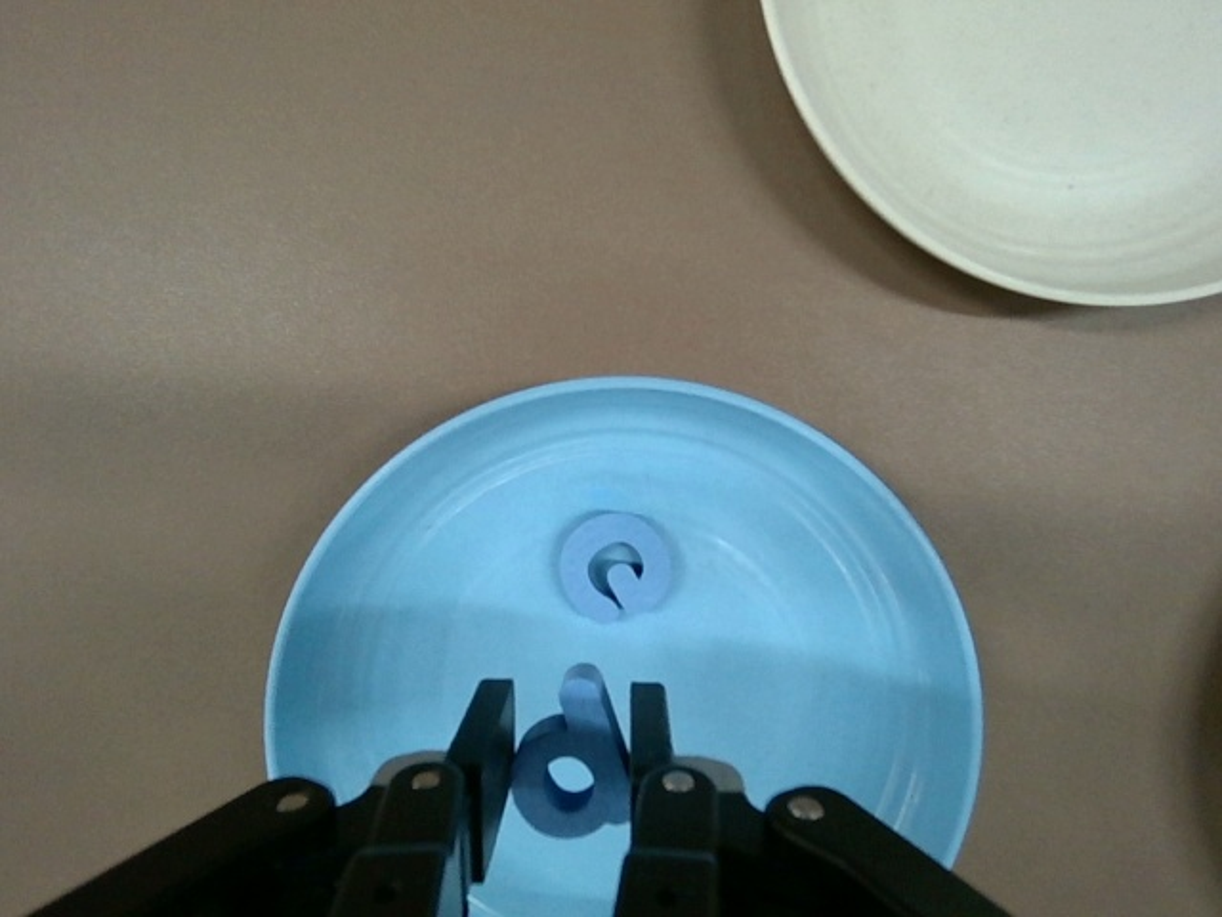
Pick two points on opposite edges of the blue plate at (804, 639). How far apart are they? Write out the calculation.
Physical size ≈ 18.3 cm
Edge pixels: (304, 568), (970, 639)
Size in pixels = sqrt((970 - 304)^2 + (639 - 568)^2) = 670 px
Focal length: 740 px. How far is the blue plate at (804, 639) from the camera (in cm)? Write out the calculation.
Distance = focal length * physical size / size in pixels = 740 * 18.3 / 670 = 20.2 cm
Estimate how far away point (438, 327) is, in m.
0.223
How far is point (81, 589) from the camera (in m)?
0.228
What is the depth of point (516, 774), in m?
0.148
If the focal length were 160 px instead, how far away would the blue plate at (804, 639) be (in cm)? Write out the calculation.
Distance = focal length * physical size / size in pixels = 160 * 18.3 / 670 = 4.4 cm
